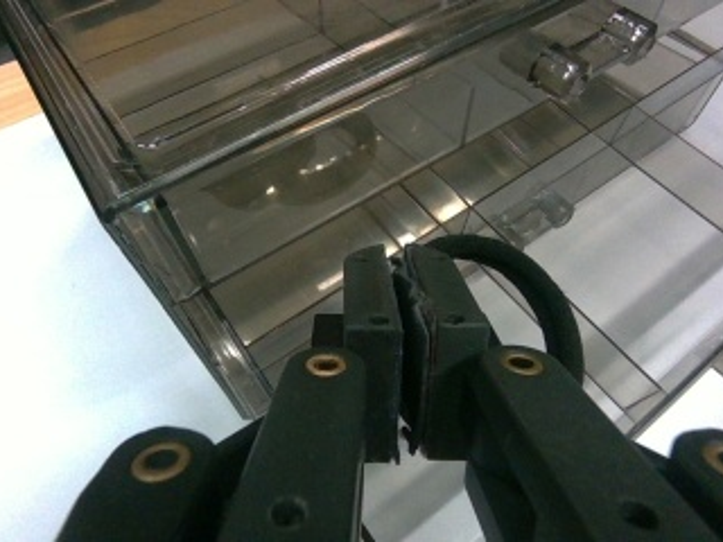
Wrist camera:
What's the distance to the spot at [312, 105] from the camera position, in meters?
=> Around 0.088 m.
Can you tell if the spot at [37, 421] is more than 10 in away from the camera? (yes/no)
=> No
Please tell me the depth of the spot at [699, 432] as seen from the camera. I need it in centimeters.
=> The spot at [699, 432] sits about 6.1 cm away.
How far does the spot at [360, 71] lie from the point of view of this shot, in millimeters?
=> It's roughly 93 mm from the lens.
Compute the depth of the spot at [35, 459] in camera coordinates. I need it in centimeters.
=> Looks like 15.5 cm.
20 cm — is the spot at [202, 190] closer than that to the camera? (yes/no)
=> Yes
